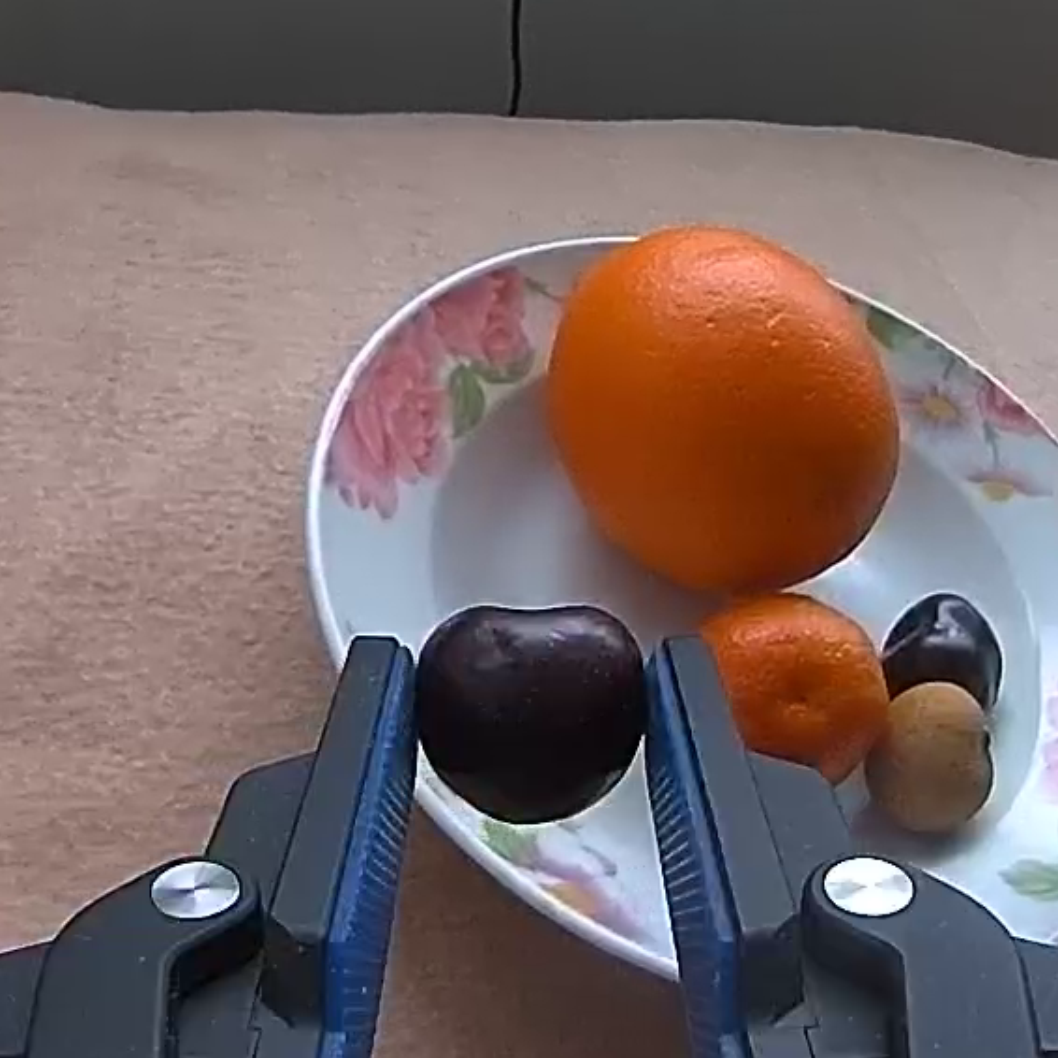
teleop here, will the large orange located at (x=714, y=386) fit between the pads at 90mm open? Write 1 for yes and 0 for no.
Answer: 1
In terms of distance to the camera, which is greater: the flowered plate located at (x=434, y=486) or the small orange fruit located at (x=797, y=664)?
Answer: The flowered plate.
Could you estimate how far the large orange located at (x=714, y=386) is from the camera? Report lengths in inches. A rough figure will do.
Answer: 8in.
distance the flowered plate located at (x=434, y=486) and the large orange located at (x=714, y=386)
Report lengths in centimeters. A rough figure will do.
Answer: 6cm.
